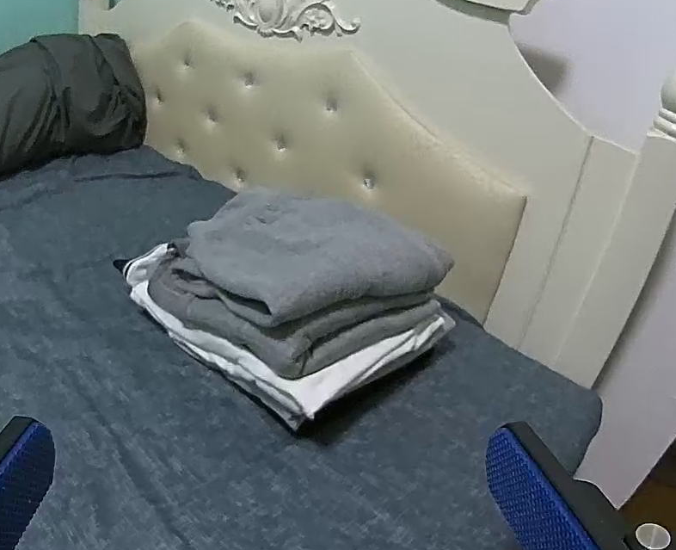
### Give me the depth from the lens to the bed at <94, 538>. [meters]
approx. 0.412 meters

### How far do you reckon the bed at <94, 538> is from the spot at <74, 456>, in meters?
approx. 0.105 meters

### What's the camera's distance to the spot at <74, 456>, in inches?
approx. 19.1 inches

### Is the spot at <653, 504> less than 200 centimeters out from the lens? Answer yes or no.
yes

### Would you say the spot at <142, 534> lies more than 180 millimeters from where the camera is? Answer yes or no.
yes

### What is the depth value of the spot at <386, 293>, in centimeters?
approx. 55.8 centimeters

